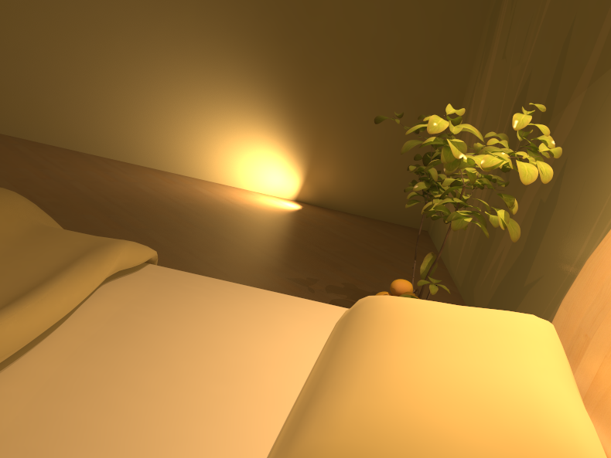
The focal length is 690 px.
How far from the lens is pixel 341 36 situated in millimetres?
4191

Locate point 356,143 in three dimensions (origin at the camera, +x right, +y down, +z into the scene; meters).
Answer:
(0.33, -0.55, 4.35)

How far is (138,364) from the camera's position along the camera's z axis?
1.15m

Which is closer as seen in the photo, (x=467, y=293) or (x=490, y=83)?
(x=467, y=293)

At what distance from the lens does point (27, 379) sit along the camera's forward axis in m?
1.03

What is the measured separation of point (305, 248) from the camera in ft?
11.3

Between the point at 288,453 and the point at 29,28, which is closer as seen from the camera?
the point at 288,453

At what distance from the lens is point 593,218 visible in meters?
1.99

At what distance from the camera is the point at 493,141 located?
1595 mm

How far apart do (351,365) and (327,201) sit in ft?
11.2

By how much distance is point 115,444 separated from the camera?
3.05 feet

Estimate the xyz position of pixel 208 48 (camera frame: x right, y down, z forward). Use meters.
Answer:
(-0.60, -1.12, 4.24)

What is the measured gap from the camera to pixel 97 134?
14.5 feet

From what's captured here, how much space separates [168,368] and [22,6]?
378 cm

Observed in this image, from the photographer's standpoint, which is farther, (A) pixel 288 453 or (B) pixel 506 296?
(B) pixel 506 296

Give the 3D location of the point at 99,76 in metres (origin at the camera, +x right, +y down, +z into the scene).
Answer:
(-1.30, -0.96, 4.31)

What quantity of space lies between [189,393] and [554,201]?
5.40ft

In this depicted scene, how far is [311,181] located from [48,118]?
1733 millimetres

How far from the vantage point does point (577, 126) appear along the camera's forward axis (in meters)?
2.27

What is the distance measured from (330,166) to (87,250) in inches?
119

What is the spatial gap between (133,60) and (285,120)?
3.33ft

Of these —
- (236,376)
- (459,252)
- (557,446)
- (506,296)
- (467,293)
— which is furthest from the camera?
(459,252)

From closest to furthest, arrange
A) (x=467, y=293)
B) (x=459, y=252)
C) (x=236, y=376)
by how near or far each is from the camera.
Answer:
(x=236, y=376) → (x=467, y=293) → (x=459, y=252)
